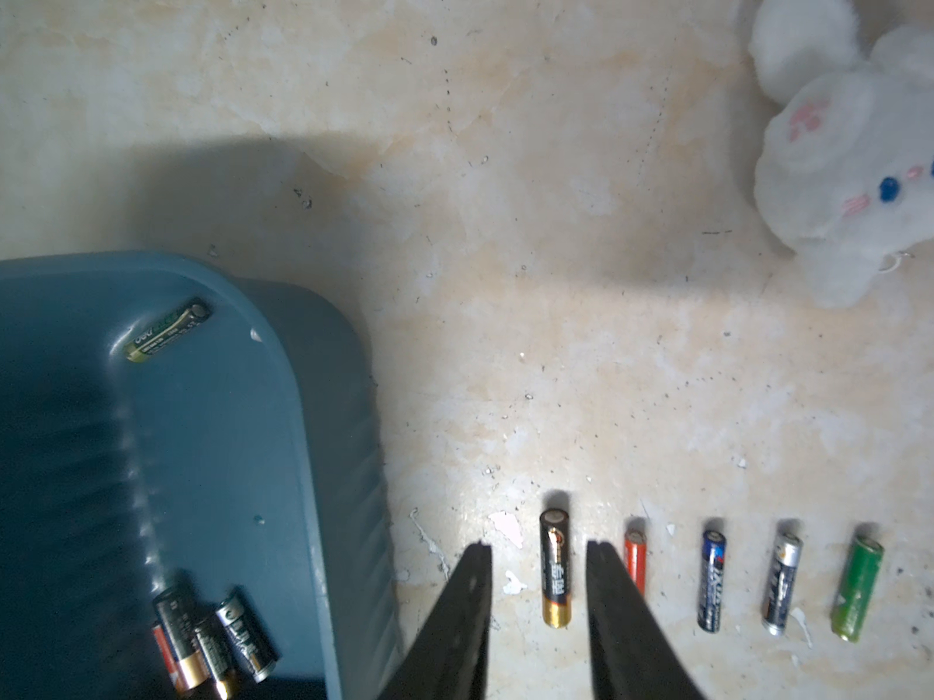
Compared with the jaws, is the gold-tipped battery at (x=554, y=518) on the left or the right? The answer is right.
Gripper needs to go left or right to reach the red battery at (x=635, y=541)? Pretty sure it's right.
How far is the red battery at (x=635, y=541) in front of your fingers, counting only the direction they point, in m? Close to 0.062 meters.
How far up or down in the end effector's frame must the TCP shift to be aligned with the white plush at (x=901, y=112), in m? The up/down move of the end effector in its own frame that lines it up with the white plush at (x=901, y=112) is 0.093 meters up.
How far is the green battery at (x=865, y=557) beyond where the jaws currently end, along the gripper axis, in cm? About 5.2 centimeters.
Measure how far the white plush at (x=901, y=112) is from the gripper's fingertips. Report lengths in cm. Close to 16.4 centimeters.
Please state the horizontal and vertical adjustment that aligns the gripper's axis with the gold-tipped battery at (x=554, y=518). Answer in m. Shift 0.011 meters to the right and 0.060 meters down.
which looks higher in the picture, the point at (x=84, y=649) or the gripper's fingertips The gripper's fingertips are higher in the picture.
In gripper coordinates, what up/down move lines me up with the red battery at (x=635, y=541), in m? The up/down move of the end effector in its own frame that lines it up with the red battery at (x=635, y=541) is 0.067 meters down.
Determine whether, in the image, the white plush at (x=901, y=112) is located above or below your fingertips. In the image, the white plush at (x=901, y=112) is above the fingertips.
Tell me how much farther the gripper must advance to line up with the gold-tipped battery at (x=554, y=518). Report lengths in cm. Approximately 6.7 centimeters.
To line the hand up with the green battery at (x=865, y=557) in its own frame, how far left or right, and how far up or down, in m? In the gripper frame, pointing the fingers straight at the green battery at (x=865, y=557) calls for a shift of 0.144 meters to the right and 0.065 meters down.
